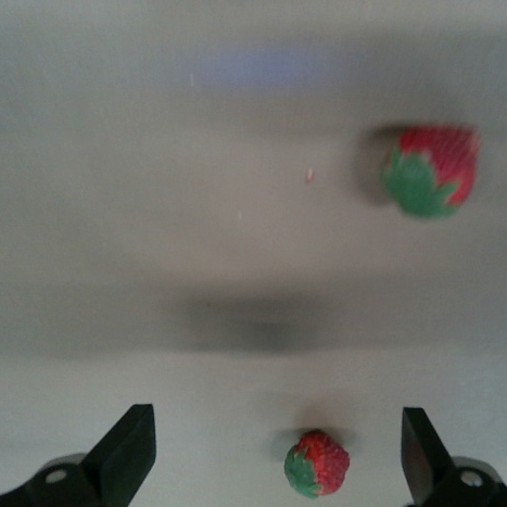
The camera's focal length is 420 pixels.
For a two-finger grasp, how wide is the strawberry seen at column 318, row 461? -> Roughly 0.032m.
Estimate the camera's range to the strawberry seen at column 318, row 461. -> 0.225m or so.
